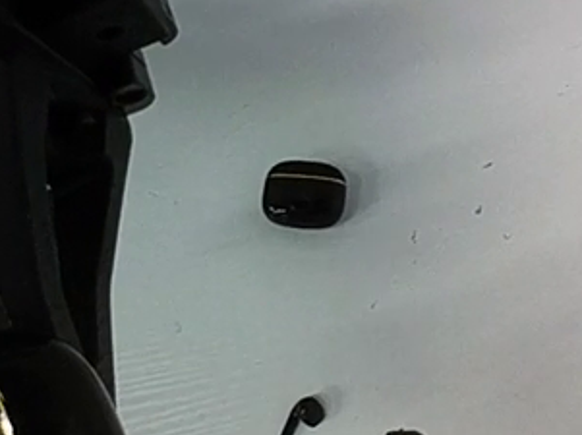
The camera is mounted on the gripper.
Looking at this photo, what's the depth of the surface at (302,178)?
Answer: ~43.0 centimetres
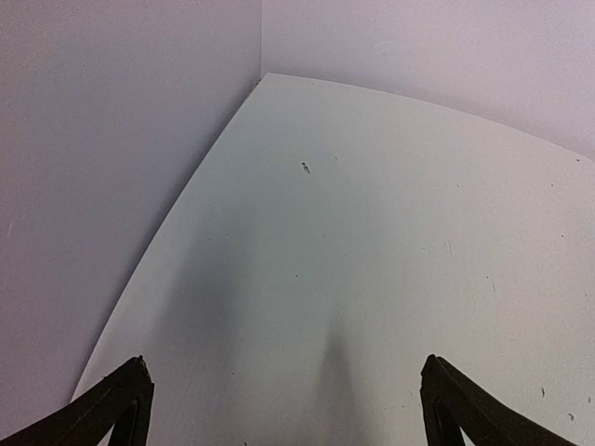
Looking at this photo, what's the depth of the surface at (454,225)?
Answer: ~23.7 centimetres
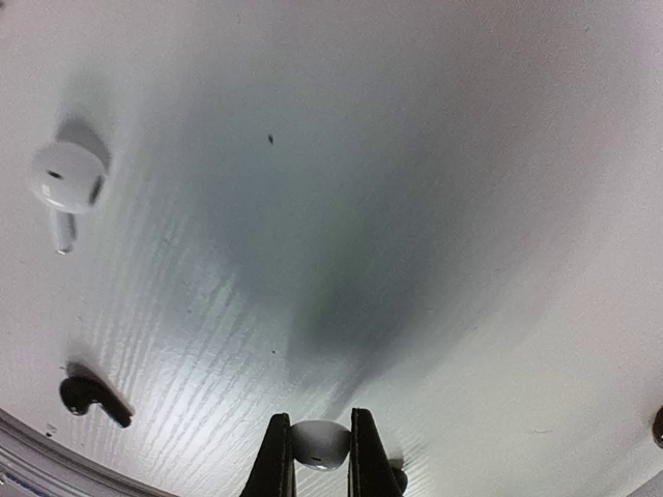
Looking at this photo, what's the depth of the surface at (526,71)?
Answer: ~6.2 centimetres
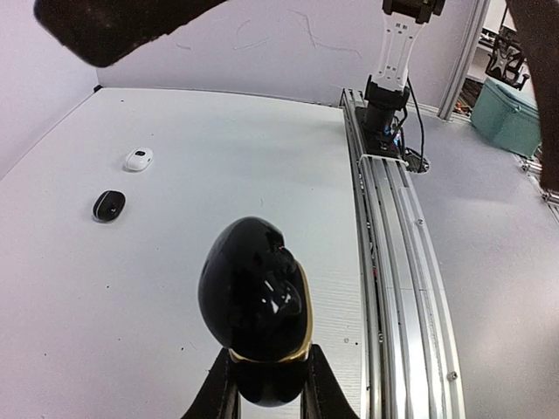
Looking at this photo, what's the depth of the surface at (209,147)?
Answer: ~55.2 centimetres
